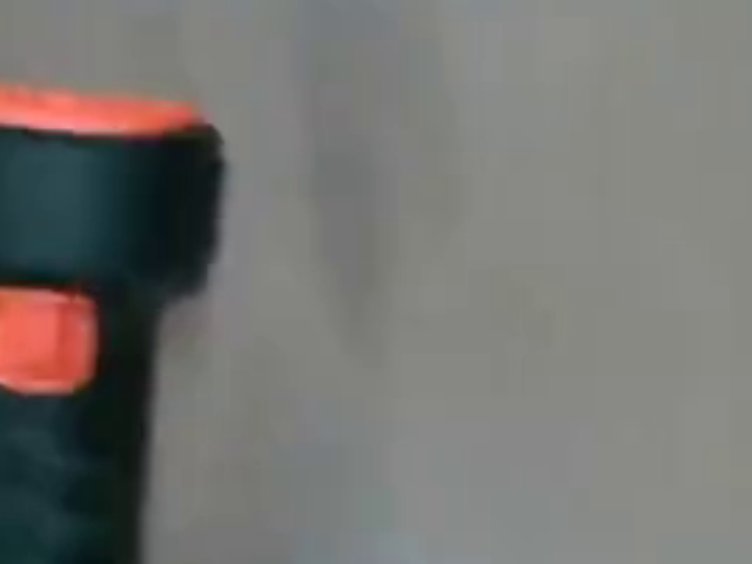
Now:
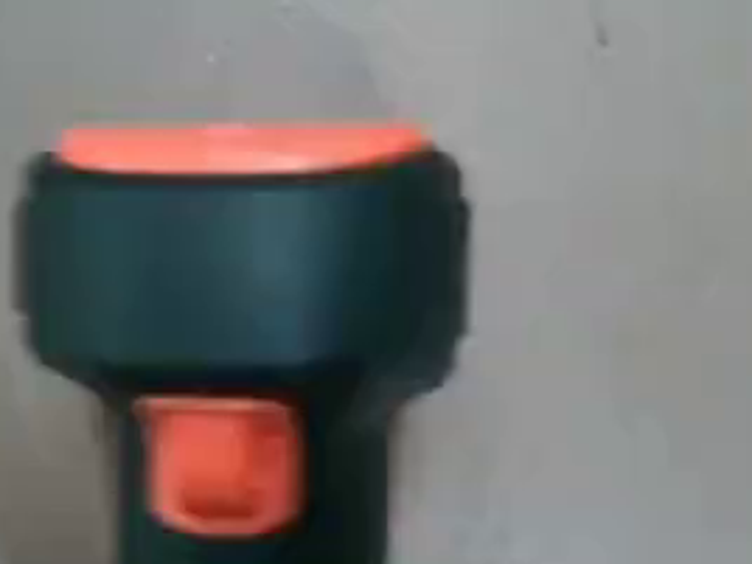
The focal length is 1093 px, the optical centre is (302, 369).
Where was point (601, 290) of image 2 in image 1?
[332, 240]
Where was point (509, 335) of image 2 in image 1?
[252, 269]
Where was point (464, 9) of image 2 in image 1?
out of view
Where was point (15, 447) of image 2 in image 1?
out of view
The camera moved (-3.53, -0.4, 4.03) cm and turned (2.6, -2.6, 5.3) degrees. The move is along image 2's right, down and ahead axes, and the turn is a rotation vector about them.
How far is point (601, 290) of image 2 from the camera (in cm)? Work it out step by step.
Same point in image 1: (332, 240)
Lens distortion: small
Without the rotation = (332, 240) rotated by (-2.6, 2.6, -5.3) degrees = (372, 285)
Shift in x = 372 - 601 = -229 px
Pixels from centre = 372 - 302 = 70 px
Depth = (focal length · move right - pixels from centre · move ahead) / shift = (1093 · (-3.53) - 70 · 4.03) / (-229) = (-3858.29 - 282.1) / (-229) = -4140.39 / (-229) = 18.1 cm
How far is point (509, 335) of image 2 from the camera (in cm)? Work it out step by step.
Same point in image 1: (252, 269)
Lens distortion: small
Without the rotation = (252, 269) rotated by (-2.6, 2.6, -5.3) degrees = (295, 322)
Shift in x = 295 - 509 = -214 px
Pixels from centre = 295 - 302 = -7 px
Depth = (focal length · move right - pixels from centre · move ahead) / shift = (1093 · (-3.53) - (-7) · 4.03) / (-214) = (-3858.29 - (-28.21)) / (-214) = -3830.08 / (-214) = 17.9 cm
